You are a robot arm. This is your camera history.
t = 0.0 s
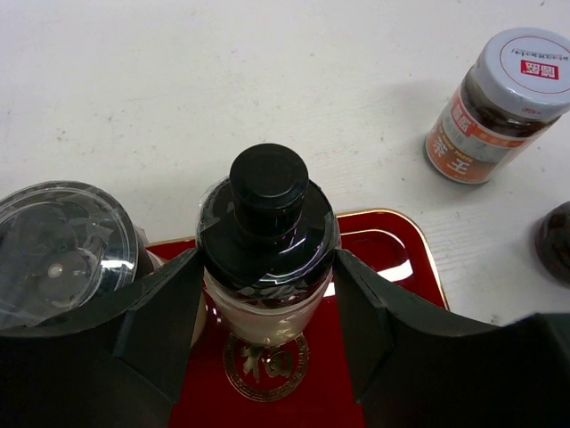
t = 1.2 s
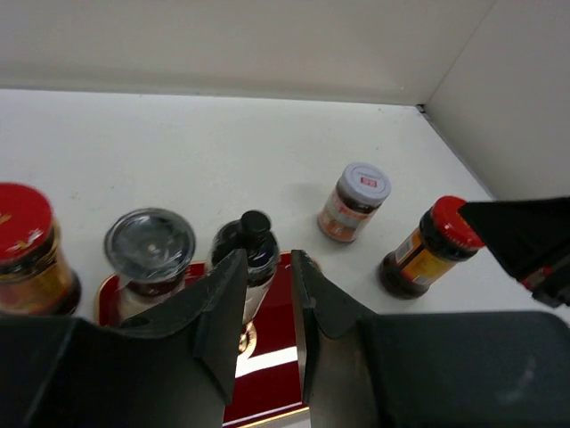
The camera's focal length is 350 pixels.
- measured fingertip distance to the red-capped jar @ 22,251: 17.6 cm
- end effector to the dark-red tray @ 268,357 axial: 3.3 cm
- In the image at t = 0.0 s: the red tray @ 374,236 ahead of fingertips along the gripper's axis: 7.0 cm
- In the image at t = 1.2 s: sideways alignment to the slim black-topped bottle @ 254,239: 1.4 cm to the left
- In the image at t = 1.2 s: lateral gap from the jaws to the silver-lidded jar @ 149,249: 8.5 cm to the left
